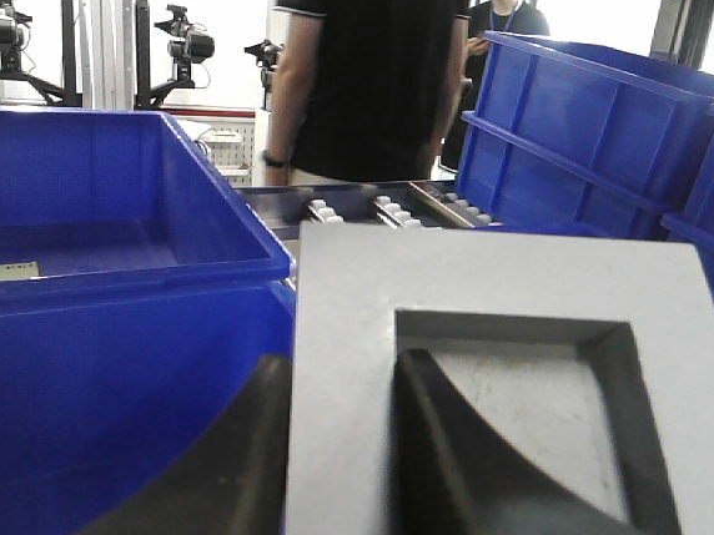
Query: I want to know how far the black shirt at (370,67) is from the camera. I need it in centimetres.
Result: 124.4
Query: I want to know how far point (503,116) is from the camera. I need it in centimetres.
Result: 100.9
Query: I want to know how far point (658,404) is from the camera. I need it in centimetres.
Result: 13.1
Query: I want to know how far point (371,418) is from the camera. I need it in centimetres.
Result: 12.0
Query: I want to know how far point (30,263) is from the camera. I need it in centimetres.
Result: 76.8
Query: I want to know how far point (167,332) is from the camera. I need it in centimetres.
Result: 49.9
